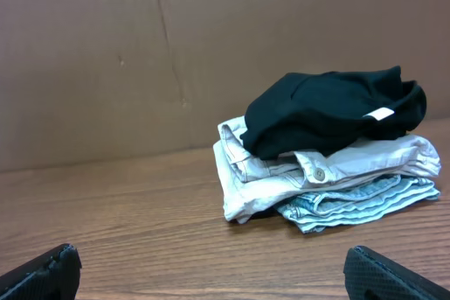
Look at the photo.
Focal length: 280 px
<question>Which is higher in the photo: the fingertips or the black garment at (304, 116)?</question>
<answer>the black garment at (304, 116)</answer>
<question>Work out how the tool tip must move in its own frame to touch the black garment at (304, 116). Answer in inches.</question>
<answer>4.2 in to the right / 0.9 in down / 9.8 in forward</answer>
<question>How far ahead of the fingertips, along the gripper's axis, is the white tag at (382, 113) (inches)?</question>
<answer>9.6 in</answer>
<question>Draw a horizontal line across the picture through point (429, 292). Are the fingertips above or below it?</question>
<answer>above</answer>
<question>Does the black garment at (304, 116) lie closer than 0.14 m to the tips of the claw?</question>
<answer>no</answer>
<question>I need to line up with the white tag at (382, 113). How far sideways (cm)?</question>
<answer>19.5 cm to the right</answer>
